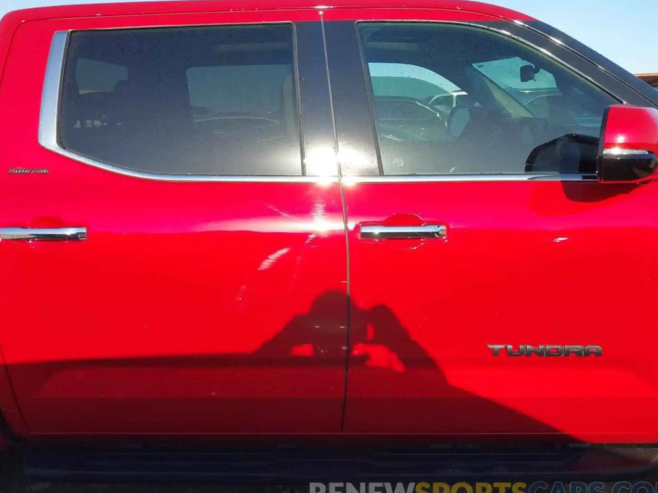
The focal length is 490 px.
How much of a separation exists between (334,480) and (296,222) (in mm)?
888

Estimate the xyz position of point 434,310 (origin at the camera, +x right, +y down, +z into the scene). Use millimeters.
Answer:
(325, 196, 1520)

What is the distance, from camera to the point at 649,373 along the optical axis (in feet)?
5.17

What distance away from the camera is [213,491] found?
2.01 m

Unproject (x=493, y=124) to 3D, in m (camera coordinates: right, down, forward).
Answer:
(0.57, -0.42, 1.70)

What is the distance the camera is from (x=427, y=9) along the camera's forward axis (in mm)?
1732

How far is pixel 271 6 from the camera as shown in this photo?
5.62 feet

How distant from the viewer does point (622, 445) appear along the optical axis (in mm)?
1926

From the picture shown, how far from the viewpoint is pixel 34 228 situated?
1.48 metres

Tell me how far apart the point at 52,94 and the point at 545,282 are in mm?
1712

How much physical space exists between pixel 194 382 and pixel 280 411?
30cm

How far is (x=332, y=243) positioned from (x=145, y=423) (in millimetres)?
888

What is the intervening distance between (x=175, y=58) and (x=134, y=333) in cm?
94

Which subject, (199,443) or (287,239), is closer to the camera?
(287,239)

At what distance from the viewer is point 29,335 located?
5.01 ft

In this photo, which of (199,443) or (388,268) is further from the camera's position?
(199,443)

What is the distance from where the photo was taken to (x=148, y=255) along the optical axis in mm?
1482

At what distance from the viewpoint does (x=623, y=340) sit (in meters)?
1.54

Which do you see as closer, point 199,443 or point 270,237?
point 270,237

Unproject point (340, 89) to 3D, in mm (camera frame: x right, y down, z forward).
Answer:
(40, -528, 1635)

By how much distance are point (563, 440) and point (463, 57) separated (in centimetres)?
137
